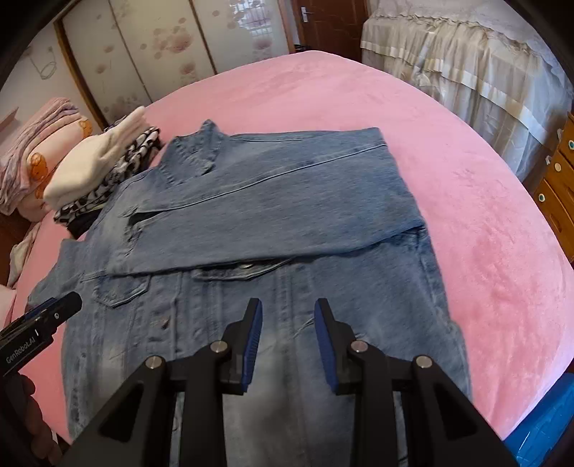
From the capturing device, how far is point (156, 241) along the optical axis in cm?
25.8

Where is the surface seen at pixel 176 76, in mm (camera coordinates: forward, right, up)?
(1365, -1046, 1592)

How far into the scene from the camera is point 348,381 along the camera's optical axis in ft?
0.206

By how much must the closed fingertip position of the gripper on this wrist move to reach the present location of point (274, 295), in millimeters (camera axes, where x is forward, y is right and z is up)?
(67, -14, -6)

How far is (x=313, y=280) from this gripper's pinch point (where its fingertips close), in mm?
71

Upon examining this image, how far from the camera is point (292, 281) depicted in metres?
0.201

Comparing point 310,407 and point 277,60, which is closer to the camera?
point 310,407

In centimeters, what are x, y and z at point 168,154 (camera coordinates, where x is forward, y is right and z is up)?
(37.1, -24.6, 19.2)

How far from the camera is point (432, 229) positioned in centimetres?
19.9

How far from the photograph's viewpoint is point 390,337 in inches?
6.05

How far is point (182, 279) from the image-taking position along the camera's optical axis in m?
0.222

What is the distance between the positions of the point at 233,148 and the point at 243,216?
0.169 meters

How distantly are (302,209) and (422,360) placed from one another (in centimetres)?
20.0

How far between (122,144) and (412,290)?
589 millimetres

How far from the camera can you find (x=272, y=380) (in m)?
0.151

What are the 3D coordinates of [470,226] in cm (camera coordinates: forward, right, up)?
(18.8, 20.9, 2.5)

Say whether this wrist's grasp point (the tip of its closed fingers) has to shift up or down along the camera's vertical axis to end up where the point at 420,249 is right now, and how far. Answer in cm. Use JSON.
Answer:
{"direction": "up", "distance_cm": 3.5}

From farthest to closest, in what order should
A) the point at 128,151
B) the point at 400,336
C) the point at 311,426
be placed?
the point at 128,151 → the point at 400,336 → the point at 311,426

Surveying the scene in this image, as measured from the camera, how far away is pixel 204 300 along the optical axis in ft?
0.672

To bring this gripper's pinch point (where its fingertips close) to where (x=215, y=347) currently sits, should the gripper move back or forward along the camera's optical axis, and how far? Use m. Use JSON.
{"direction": "back", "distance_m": 0.054}

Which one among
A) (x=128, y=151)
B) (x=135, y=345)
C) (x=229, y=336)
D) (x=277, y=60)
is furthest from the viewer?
(x=277, y=60)

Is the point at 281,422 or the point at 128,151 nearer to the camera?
the point at 281,422

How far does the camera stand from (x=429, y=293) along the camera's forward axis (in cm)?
16.5

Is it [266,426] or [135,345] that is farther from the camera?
[135,345]

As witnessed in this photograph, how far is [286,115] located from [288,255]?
32.9 cm

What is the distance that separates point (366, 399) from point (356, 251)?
0.531 ft

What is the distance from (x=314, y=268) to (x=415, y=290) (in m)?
0.097
